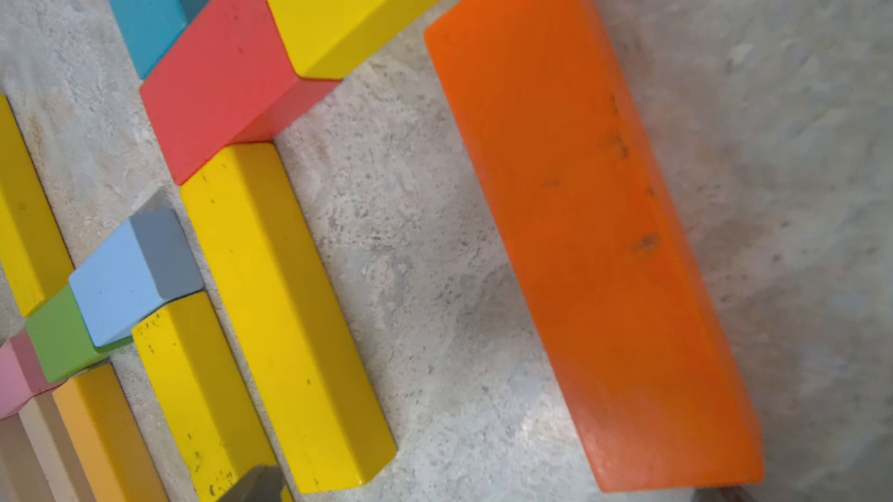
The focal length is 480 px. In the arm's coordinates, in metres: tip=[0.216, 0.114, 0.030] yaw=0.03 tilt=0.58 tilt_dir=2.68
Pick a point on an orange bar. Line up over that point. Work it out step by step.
Orange bar: pixel (588, 217)
Going straight down, the gripper lands at: (532, 425)
Gap right in the image ≈ 0.017 m
Gap up in the image ≈ 0.052 m
Image right, in the arm's axes = (cos(yaw), sin(yaw)) = (cos(0.03), sin(0.03)) = (1.000, 0.030)
Image up, in the arm's axes = (-sin(yaw), cos(yaw)) = (-0.030, 1.000)
Move = gap right × image right + gap up × image up = 0.017 × (1.000, 0.030) + 0.052 × (-0.030, 1.000) = (0.015, 0.053) m
Target = tip + move = (0.216, 0.114) + (0.015, 0.053) = (0.231, 0.167) m
Length of the move = √(0.015² + 0.053²) = 0.055 m
Already lined up (within 0.02 m)? 0.055 ≥ 0.02, so no
